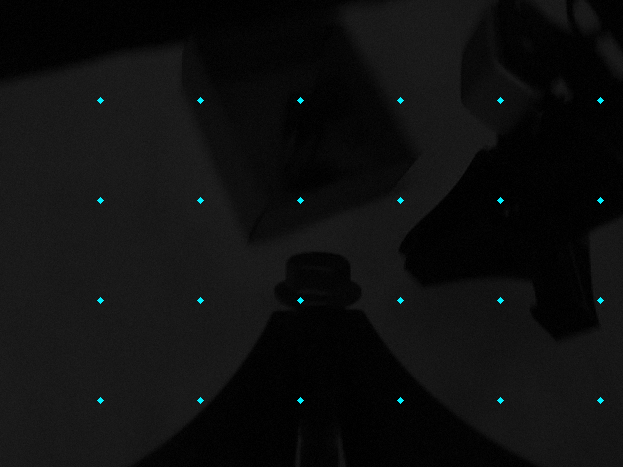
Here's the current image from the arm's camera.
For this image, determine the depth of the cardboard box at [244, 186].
376 millimeters
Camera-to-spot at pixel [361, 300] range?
389 millimeters
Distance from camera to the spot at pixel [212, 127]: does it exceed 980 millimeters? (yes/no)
no
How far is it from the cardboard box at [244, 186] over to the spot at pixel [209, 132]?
71 millimeters
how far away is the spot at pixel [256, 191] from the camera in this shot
358 millimeters
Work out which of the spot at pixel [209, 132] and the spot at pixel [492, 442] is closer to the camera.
the spot at pixel [492, 442]
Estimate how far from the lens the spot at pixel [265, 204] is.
351 millimeters
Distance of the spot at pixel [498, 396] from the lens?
378 millimeters
